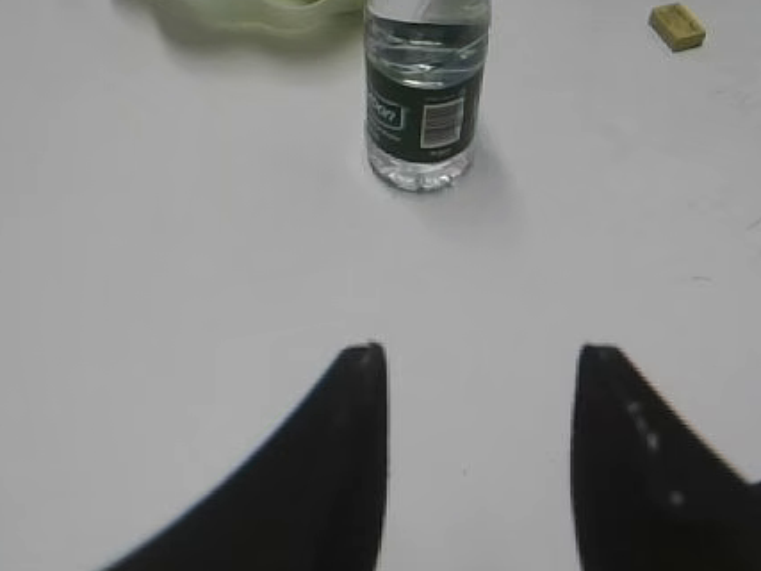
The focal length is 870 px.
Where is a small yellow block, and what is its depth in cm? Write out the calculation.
Position in the image: (670, 22)
Opposite edges: (660, 5), (694, 46)
Span in the image = √((694 − 660)² + (46 − 5)²) = 53 px
True span ≈ 3.5 cm
Distance from the camera = focal length × true span / span in the image = 870 × 3.5 / 53 = 57.5 cm
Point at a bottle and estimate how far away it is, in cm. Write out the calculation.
Position in the image: (430, 4)
Opposite edges: (366, 21), (489, 21)
Span in the image = 489 − 366 = 123 px
True span ≈ 5.5 cm
Distance from the camera = focal length × true span / span in the image = 870 × 5.5 / 123 = 38.9 cm
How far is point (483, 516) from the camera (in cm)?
35.2
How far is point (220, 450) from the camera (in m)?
0.361
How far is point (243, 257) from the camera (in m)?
0.425
